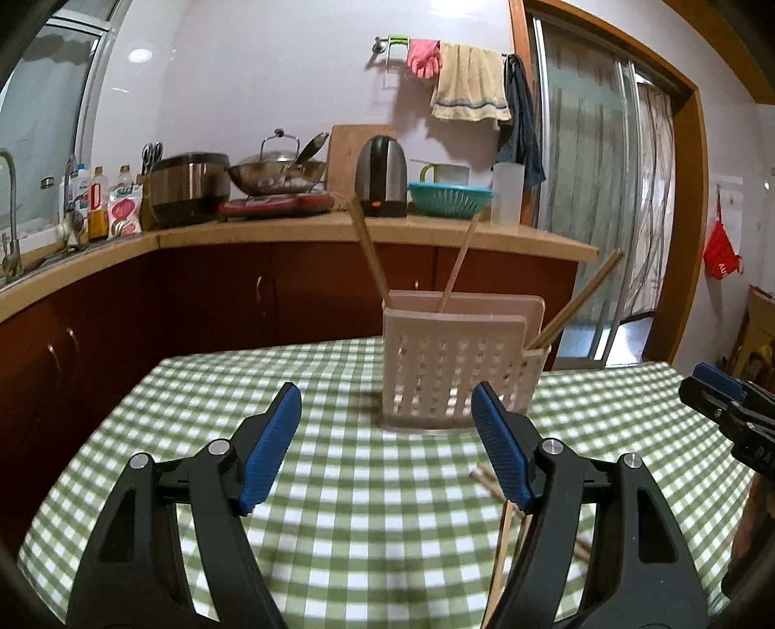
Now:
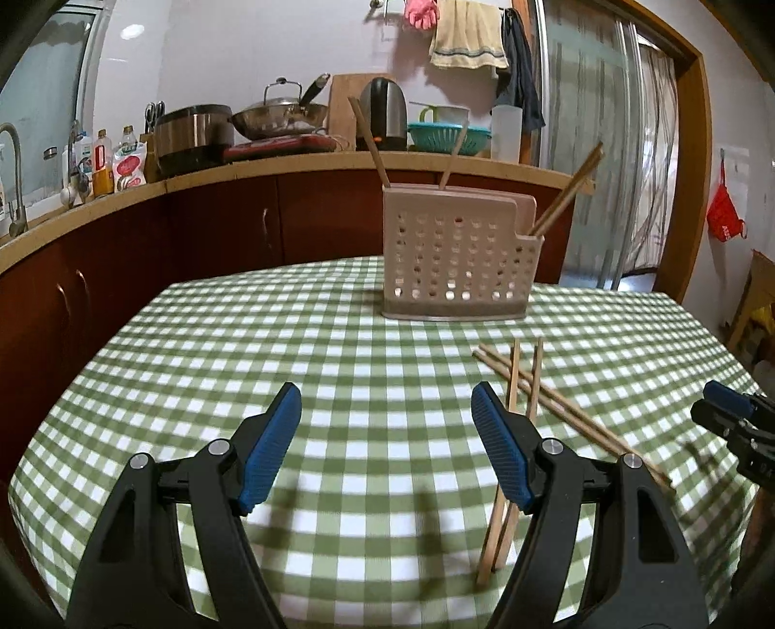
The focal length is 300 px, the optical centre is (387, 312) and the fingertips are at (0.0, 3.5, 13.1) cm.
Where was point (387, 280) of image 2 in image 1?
[385, 391]
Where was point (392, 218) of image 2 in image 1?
[393, 339]
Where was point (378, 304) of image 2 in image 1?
[376, 412]
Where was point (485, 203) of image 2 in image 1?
[492, 324]
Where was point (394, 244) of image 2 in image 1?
[394, 362]
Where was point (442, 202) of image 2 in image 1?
[446, 326]
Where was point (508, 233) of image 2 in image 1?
[515, 351]
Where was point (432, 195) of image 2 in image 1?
[436, 320]
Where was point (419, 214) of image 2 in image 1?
[421, 337]
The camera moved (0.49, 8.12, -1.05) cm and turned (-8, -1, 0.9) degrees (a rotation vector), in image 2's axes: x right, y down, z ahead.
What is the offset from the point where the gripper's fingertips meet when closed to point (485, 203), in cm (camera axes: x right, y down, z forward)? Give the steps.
Same point in image 1: (492, 324)
Lens distortion: too large to triangulate
Depth ≈ 27.1 cm
Right of the camera ≈ 9.8 cm
Down from the camera ≈ -10.8 cm
From the fingertips = (right, down, depth) - fingertips = (9.8, -10.8, 27.1) - (0.0, 3.5, 13.1) = (9.8, -14.3, 14.0) cm
Between the fingers? no
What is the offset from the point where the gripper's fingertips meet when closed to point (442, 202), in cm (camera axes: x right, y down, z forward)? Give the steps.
Same point in image 1: (446, 326)
Lens distortion: too large to triangulate
Depth ≈ 27.3 cm
Right of the camera ≈ 5.4 cm
Down from the camera ≈ -10.7 cm
From the fingertips = (right, down, depth) - fingertips = (5.4, -10.7, 27.3) - (0.0, 3.5, 13.1) = (5.4, -14.2, 14.2) cm
Between the fingers? no
